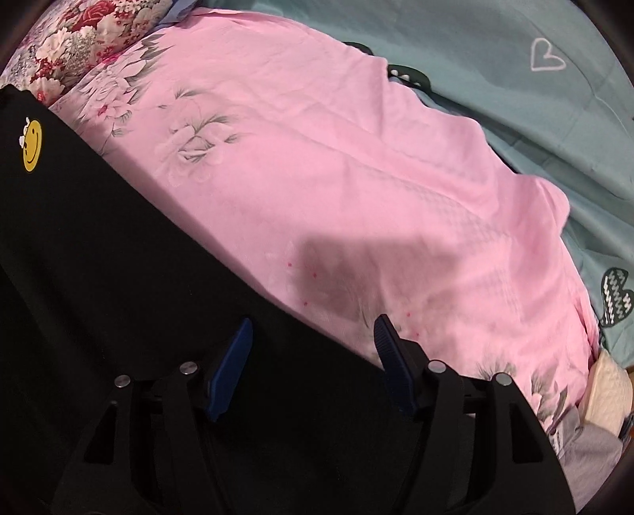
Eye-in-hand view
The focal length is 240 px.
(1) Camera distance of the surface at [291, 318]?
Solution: Its depth is about 127 mm.
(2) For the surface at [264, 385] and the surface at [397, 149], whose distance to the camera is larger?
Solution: The more distant is the surface at [397, 149].
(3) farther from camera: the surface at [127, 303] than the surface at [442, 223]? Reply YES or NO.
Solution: NO
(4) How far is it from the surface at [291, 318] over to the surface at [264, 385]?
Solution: Roughly 40 mm.
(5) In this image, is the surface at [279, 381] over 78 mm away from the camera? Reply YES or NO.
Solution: YES
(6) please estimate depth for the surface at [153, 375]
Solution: It's 102 mm away.
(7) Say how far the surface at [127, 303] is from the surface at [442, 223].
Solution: Close to 211 mm.
